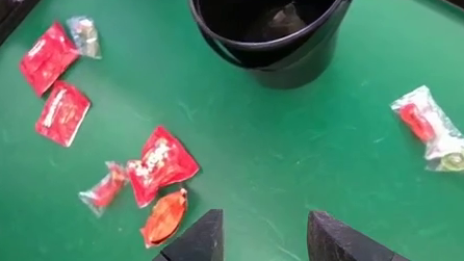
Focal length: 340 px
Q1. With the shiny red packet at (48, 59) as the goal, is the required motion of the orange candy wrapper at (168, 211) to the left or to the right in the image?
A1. left

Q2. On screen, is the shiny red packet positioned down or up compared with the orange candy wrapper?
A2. up

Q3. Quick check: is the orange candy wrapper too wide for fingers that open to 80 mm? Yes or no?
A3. no

